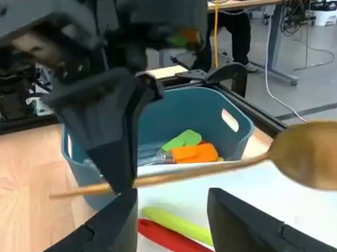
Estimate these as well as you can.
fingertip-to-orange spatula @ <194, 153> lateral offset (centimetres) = right 5.3
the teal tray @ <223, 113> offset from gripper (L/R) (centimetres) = right 9.3
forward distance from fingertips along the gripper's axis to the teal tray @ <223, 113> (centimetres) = 27.5
